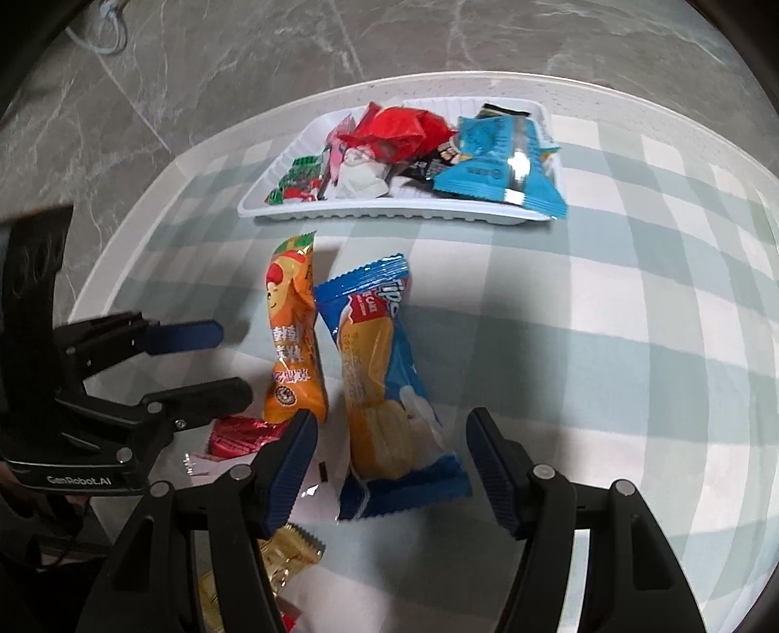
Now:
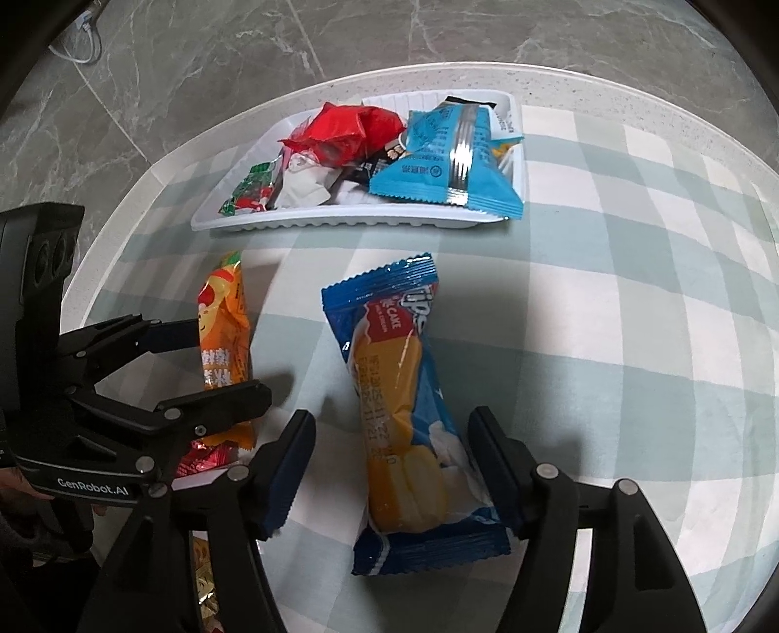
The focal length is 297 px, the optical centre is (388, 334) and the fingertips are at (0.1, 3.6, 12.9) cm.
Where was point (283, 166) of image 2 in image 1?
[333, 160]
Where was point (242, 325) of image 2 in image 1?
[309, 305]
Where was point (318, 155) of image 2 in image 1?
[375, 151]
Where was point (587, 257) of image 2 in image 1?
[616, 253]
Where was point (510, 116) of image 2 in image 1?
[545, 126]
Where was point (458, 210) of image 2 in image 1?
[512, 208]
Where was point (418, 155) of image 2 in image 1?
[481, 158]
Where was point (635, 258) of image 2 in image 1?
[655, 256]
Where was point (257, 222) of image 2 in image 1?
[311, 211]
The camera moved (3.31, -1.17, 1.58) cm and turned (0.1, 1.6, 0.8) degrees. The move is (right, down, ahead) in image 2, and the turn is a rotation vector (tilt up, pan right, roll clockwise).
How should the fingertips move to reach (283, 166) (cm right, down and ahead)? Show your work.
Same point in image 1: (333, 160)
Lens distortion: too large to triangulate
Depth by eye ≈ 23.1 cm
Right of the camera ≈ -9.7 cm
Down from the camera ≈ -15.5 cm
From the fingertips = (right, down, depth) − fingertips = (-9.7, -15.5, 23.1) − (0.1, 3.6, 12.9) = (-9.8, -19.1, 10.2) cm
Would the fingertips close on that exact spot? no
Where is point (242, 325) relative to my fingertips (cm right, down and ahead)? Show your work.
Same point in image 1: (309, 305)
Lens distortion: too large to triangulate
Depth by eye ≈ 16.3 cm
Right of the camera ≈ -8.8 cm
Down from the camera ≈ -0.6 cm
From the fingertips = (right, down, depth) − fingertips = (-8.8, -0.6, 16.3) − (0.1, 3.6, 12.9) = (-8.9, -4.2, 3.4) cm
Would the fingertips close on that exact spot? no
